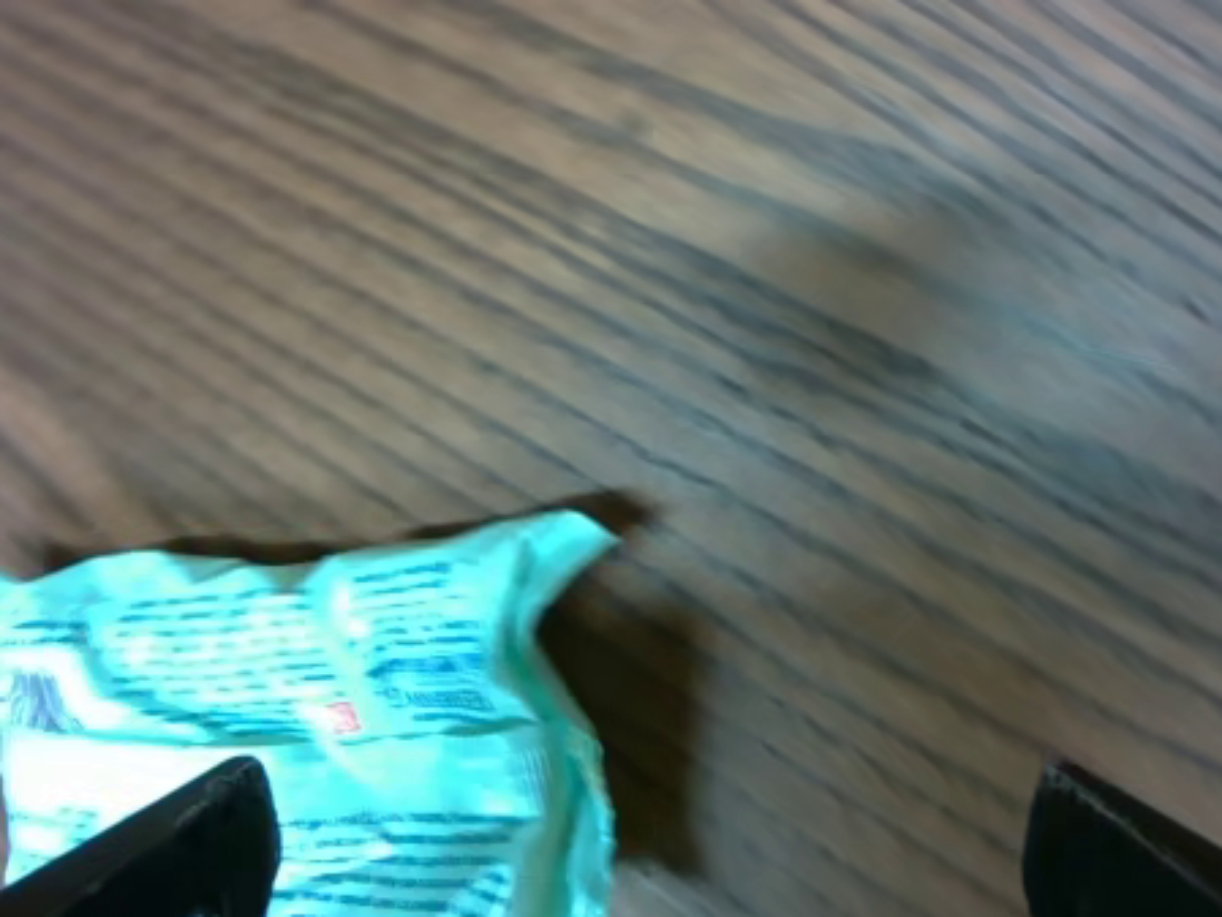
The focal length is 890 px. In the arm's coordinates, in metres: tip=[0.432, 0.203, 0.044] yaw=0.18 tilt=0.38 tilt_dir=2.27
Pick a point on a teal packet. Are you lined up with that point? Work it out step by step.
Teal packet: at (347, 668)
Going straight down, the gripper lands at: (704, 670)
Gap right in the image ≈ -0.050 m
Gap up in the image ≈ 0.004 m
Image right, in the arm's axes = (cos(yaw), sin(yaw)) = (cos(0.18), sin(0.18)) = (0.984, 0.179)
Image up, in the arm's axes = (-sin(yaw), cos(yaw)) = (-0.179, 0.984)
Move = gap right × image right + gap up × image up = -0.050 × (0.984, 0.179) + 0.004 × (-0.179, 0.984) = (-0.050, -0.005) m
New position = tip + move = (0.432, 0.203) + (-0.050, -0.005) = (0.382, 0.198) m
Distance to move = √((-0.050)² + (-0.005)²) = 0.050 m
Lined up (within 0.02 m)? 0.050 ≥ 0.02, so no
